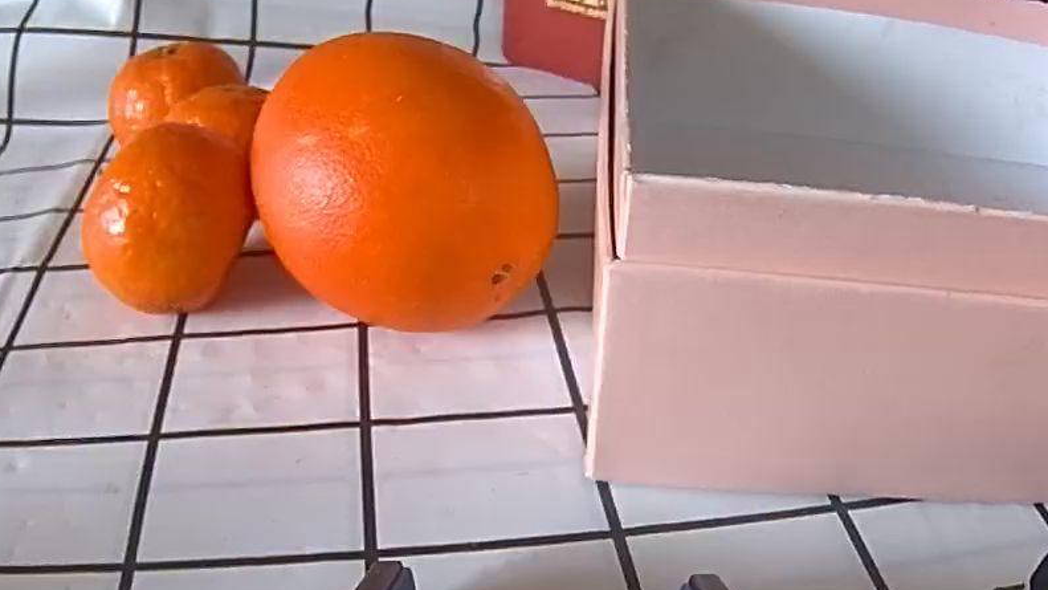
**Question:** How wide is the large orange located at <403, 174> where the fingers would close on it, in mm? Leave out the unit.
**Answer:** 70

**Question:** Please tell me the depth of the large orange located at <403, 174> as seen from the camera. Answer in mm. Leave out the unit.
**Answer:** 207

